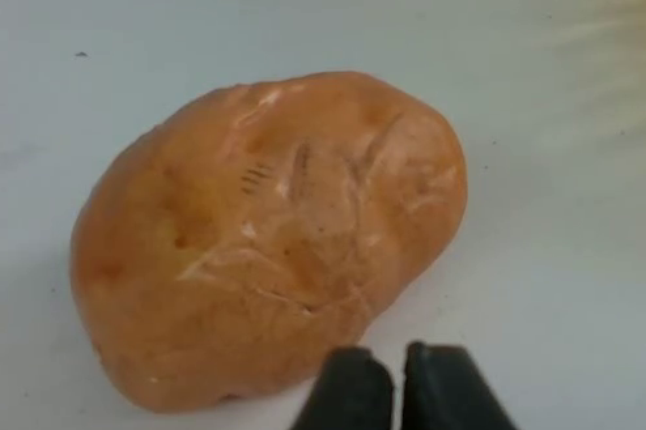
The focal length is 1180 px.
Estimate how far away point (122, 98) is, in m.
0.354
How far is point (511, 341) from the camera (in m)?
0.276
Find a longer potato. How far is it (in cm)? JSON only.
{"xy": [266, 235], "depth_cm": 22.9}
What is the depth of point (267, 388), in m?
0.253
